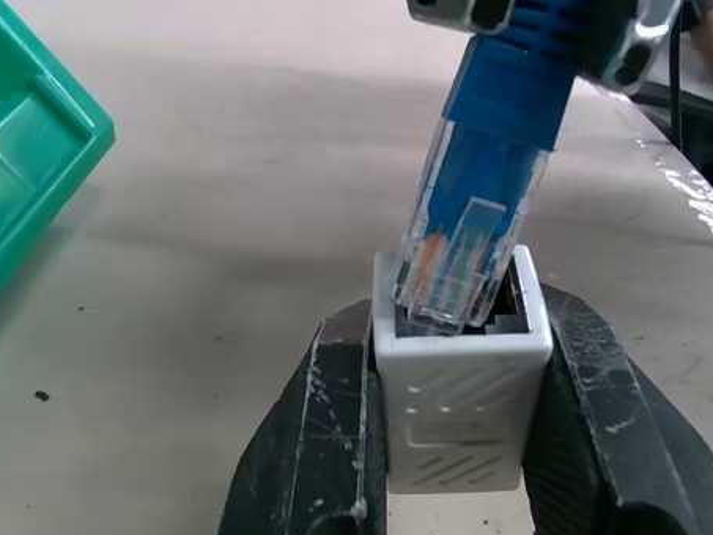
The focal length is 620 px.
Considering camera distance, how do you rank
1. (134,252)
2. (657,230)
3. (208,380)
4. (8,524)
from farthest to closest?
(657,230) → (134,252) → (208,380) → (8,524)

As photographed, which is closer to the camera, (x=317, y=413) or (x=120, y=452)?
(x=317, y=413)

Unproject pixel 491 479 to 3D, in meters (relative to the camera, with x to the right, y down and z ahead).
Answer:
(0.019, 0.030, 0.087)

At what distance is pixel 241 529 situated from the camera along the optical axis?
0.194ft

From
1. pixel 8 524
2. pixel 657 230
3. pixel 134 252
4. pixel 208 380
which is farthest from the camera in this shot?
pixel 657 230

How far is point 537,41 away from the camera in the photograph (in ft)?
0.209

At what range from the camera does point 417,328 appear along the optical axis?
0.076 m

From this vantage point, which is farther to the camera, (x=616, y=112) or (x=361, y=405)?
(x=616, y=112)

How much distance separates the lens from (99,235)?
0.632ft

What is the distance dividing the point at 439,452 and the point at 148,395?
0.289 feet

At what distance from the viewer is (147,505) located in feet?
0.411

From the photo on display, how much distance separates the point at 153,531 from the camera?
121 mm

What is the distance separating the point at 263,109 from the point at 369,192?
0.252 ft

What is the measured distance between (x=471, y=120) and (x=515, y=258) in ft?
0.072

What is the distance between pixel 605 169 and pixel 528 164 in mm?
246

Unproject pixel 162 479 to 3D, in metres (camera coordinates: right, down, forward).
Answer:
(-0.040, 0.044, 0.130)

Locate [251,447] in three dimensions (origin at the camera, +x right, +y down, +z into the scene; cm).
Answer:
(-1.1, 1.9, 6.6)

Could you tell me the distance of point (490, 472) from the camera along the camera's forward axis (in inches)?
3.38

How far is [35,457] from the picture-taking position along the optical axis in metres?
0.131

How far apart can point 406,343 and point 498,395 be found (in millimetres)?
14

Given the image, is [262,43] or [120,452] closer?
[120,452]

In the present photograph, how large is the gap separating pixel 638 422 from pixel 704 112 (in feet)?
2.962

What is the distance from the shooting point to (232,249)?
0.642 ft
